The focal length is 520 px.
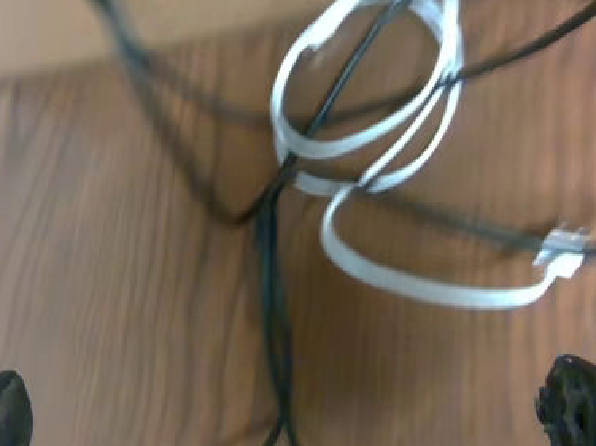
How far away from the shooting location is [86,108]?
1.266ft

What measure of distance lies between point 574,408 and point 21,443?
0.097 meters

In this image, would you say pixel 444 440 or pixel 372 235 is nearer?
pixel 444 440

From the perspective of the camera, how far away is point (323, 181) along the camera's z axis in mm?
273

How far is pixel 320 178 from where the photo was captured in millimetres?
274

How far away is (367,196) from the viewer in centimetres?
26.0

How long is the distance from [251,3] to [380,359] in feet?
0.693

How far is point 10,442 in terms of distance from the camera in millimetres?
87

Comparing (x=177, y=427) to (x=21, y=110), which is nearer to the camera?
(x=177, y=427)

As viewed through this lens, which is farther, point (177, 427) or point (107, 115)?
point (107, 115)

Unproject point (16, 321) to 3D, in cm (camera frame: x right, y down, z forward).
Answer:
(-20.4, 7.1, 36.1)

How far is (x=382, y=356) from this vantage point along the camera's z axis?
0.774 ft

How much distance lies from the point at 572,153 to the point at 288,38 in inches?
6.66

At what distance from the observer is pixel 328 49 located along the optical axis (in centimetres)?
29.3

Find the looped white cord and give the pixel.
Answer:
(380, 99)

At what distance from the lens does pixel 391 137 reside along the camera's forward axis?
261 millimetres

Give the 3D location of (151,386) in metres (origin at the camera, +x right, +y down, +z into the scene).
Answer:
(-0.084, 0.094, 0.291)

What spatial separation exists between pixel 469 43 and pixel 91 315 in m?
0.272
